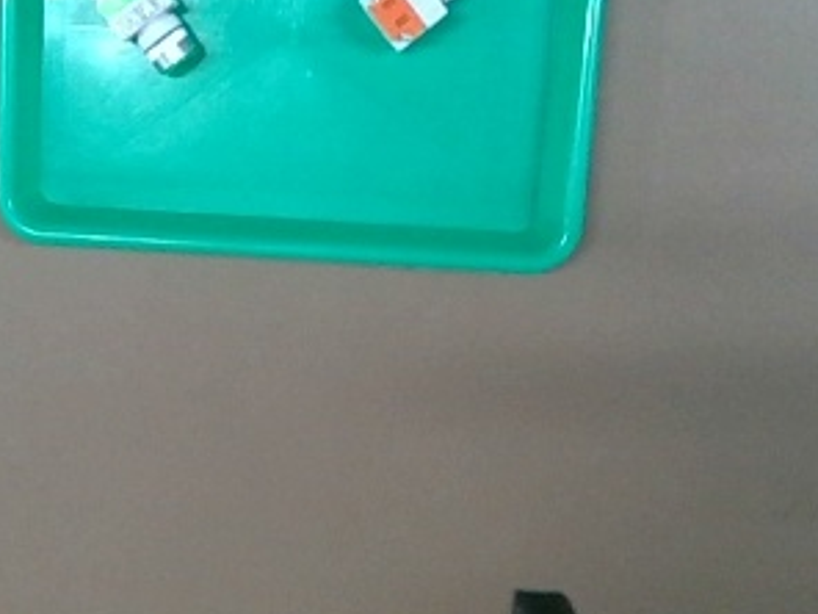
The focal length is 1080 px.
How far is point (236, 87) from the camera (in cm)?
62.7
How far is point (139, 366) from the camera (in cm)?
65.6
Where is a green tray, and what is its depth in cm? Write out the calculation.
Location: (313, 139)
Edge pixels: (0, 17), (599, 43)
Apparent span = √((599 - 0)² + (43 - 17)²) = 600 px
Physical span ≈ 33.8 cm
Distance = focal length · physical span / apparent span = 1080 · 33.8 / 600 = 60.8 cm
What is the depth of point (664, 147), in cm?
62.1
